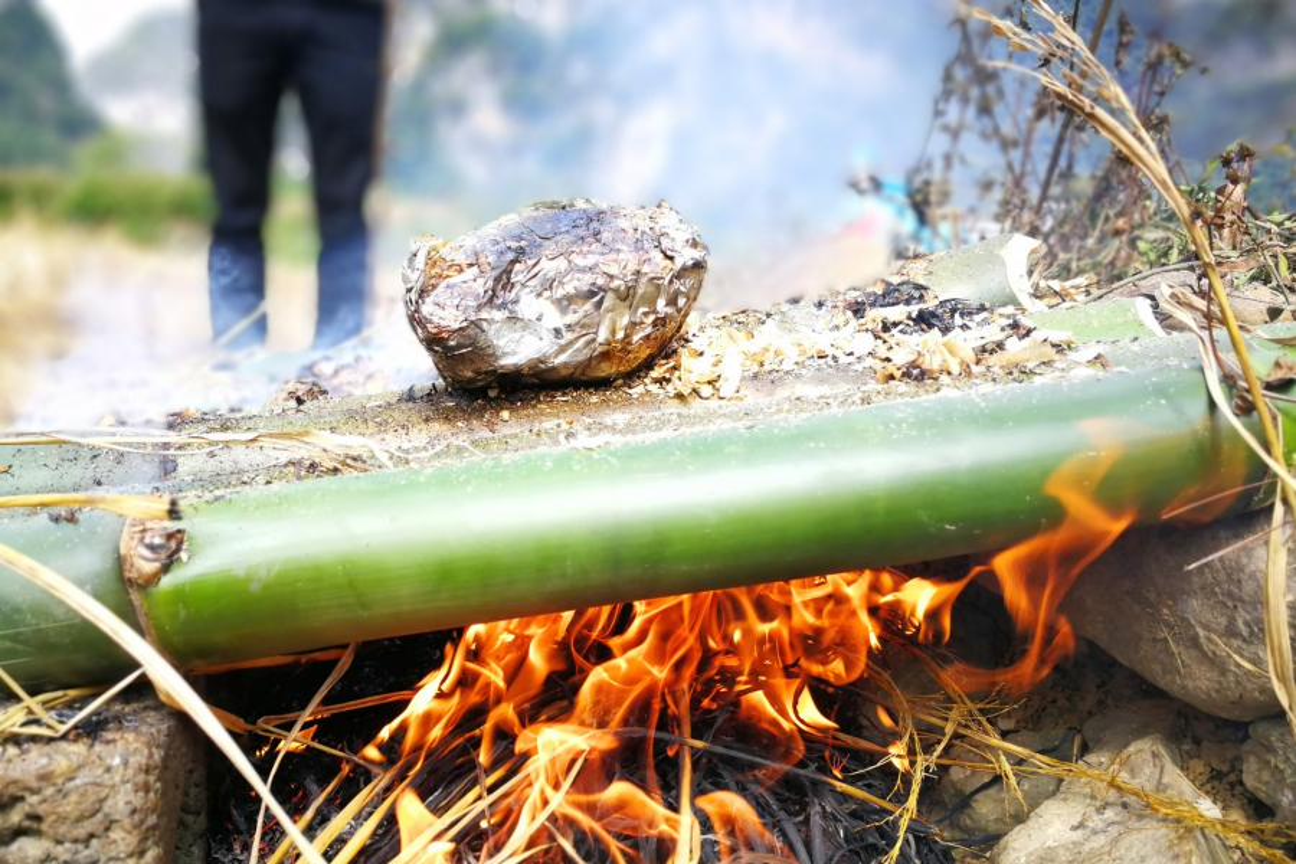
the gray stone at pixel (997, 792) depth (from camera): 49.2 cm
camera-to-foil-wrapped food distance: 49.5 cm
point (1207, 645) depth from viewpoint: 45.3 cm
